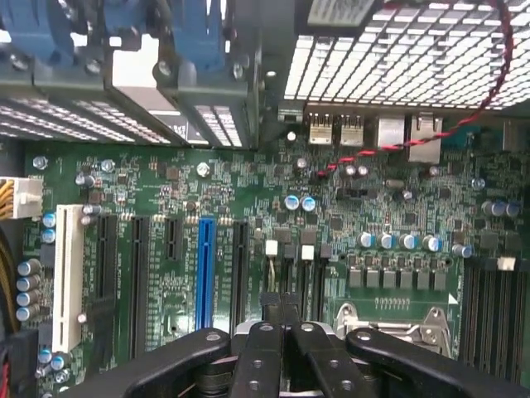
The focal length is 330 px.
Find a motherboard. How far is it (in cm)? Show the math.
Position in the image: (190, 232)
Edge pixels: (41, 267), (520, 252)
Apparent size = sqrt((520 - 41)**2 + (267 - 252)**2) = 479 px
True size ~ 29.6 cm
Depth = focal length * true size / apparent size = 330 * 29.6 / 479 = 20.4 cm
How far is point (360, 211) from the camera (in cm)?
20.1
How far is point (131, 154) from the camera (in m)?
0.200
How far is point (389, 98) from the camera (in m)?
0.151
